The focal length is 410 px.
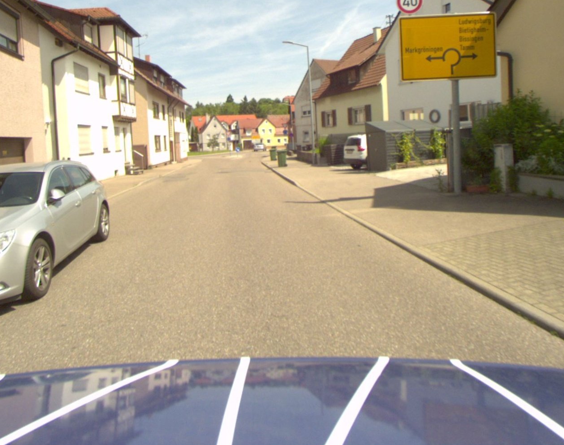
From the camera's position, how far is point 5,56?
1039 centimetres

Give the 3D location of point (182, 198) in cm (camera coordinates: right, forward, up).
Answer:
(-331, 1316, 79)

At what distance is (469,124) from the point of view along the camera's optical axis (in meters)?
20.0

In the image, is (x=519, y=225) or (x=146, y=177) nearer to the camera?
(x=519, y=225)

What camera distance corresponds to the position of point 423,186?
1243 centimetres

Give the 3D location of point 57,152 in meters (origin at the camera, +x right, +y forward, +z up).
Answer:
(-9.68, 16.47, 2.96)

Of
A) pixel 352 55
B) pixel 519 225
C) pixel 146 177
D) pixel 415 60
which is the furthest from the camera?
pixel 352 55

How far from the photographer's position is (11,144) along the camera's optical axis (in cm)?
1181

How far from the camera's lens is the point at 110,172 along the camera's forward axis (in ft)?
69.8

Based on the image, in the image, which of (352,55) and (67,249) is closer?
(67,249)

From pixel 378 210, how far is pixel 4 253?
7.51 m

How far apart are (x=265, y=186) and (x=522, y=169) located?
30.2ft

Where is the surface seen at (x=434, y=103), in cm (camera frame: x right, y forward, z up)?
(781, 2143, 630)

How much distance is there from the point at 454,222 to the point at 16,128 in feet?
39.7

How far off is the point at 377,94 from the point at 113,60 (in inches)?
682

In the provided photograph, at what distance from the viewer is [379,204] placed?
10.5 metres

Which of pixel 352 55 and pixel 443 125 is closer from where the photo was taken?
pixel 443 125

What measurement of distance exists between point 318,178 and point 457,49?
28.3ft

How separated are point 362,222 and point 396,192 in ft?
13.3

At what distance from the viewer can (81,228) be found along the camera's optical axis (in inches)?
230

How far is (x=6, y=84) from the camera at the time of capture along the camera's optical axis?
1072cm

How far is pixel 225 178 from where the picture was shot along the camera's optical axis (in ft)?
65.3

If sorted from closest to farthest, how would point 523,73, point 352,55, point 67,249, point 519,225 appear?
point 67,249
point 519,225
point 523,73
point 352,55
